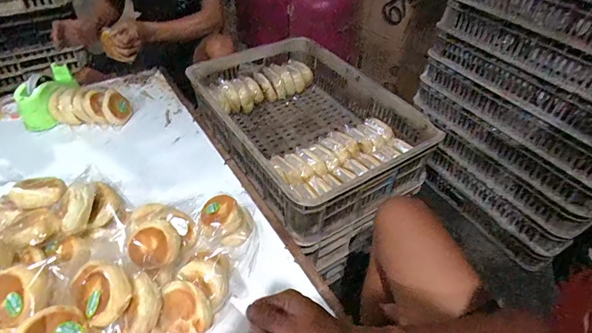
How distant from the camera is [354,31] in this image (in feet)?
4.988

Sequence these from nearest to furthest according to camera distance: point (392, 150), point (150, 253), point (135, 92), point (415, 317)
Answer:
point (415, 317), point (150, 253), point (392, 150), point (135, 92)

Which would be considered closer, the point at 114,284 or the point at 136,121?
the point at 114,284

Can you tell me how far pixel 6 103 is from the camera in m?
1.064

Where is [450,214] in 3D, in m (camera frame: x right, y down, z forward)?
(0.471, 0.146, 1.081)

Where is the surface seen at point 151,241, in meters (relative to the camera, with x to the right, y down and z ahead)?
(-0.257, 0.133, 0.629)

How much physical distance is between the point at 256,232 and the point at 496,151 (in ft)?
2.268

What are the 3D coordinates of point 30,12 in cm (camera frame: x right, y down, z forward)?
(-102.6, -59.4, 136.7)

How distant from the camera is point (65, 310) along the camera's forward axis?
0.535 metres

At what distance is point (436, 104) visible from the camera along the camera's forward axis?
3.649ft

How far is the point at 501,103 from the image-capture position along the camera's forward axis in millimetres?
964

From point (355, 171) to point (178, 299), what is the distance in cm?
44.5

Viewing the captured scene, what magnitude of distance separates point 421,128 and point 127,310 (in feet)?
2.393

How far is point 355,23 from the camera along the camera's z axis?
1467mm

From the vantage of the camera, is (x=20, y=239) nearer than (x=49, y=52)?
Yes

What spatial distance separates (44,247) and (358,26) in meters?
1.300

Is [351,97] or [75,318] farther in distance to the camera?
[351,97]

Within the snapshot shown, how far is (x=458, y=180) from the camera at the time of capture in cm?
108.9

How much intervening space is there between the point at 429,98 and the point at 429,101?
0.013 metres

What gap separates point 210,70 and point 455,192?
0.829 metres

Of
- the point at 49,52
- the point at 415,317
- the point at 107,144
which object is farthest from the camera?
the point at 49,52

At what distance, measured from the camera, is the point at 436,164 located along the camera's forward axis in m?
1.123

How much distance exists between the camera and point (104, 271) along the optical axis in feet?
1.846
